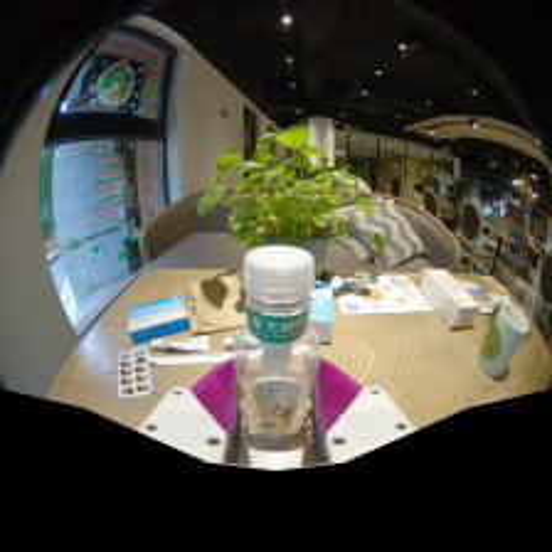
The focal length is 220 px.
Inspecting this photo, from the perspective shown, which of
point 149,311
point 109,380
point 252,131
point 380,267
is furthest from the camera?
point 252,131

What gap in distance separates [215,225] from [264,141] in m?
1.128

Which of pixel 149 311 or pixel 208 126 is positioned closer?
pixel 149 311

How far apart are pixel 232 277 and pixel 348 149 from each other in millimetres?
6214

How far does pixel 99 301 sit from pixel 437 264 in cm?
188.9

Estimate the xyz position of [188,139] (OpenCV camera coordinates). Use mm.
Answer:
(-729, -1129, 1412)

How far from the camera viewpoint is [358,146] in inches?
195.42

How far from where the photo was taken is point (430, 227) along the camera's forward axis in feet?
3.491

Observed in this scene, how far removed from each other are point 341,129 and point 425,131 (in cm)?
245.2

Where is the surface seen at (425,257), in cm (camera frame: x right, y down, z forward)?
(93.1, -11.2, 111.1)

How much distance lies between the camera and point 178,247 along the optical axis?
114.4 cm

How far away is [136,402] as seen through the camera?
0.182 m

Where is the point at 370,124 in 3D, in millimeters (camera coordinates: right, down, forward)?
(2591, -4137, 4367)

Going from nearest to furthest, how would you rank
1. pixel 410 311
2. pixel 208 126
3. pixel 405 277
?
pixel 410 311
pixel 405 277
pixel 208 126

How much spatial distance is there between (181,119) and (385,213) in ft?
5.376

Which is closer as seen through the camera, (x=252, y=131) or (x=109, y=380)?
(x=109, y=380)

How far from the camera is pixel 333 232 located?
1.200ft

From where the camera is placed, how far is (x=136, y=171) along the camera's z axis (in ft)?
3.458

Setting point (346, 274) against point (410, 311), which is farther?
point (346, 274)

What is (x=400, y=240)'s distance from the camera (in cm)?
105.3

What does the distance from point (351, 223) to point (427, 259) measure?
0.556 metres

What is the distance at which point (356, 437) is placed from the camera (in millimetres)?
62

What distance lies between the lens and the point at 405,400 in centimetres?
18.9
